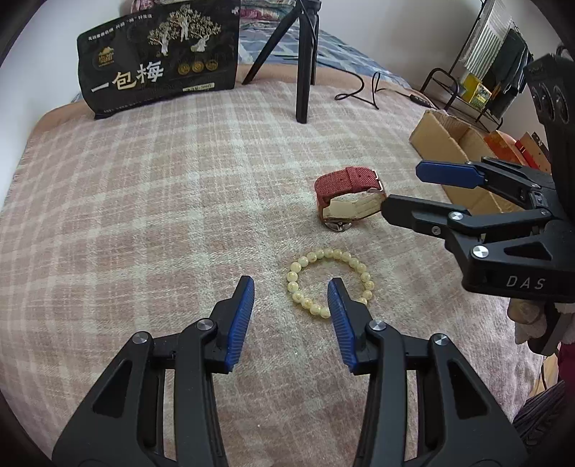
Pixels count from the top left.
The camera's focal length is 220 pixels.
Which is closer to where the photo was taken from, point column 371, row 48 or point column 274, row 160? point column 274, row 160
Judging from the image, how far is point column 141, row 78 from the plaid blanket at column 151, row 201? 19.3 cm
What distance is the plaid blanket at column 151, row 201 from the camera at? 15.6 cm
